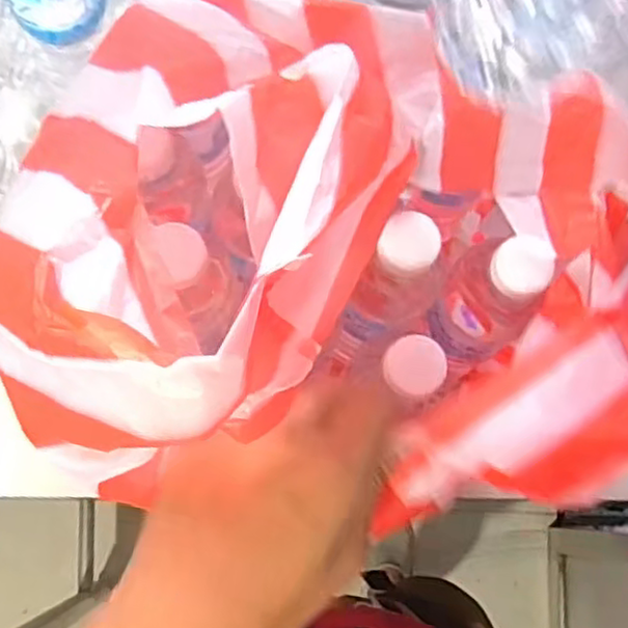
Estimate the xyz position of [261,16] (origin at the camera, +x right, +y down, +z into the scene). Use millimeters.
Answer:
(-26, -140, 398)

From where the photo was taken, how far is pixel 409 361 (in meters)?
0.368

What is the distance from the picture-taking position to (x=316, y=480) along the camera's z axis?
247 mm

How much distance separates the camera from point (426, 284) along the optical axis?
1.431 feet

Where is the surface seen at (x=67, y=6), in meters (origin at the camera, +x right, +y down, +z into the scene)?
(-0.147, -0.174, 0.482)

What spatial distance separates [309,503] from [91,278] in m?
0.107

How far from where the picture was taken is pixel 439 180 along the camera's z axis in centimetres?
38.1

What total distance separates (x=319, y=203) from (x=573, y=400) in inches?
5.80

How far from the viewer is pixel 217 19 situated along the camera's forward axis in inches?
14.66

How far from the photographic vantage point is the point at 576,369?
31.8 cm

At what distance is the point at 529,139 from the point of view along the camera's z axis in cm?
38.8

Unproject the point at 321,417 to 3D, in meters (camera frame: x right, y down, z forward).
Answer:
(0.003, 0.042, 0.271)

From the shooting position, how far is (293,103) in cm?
29.1

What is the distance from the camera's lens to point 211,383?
0.203 m
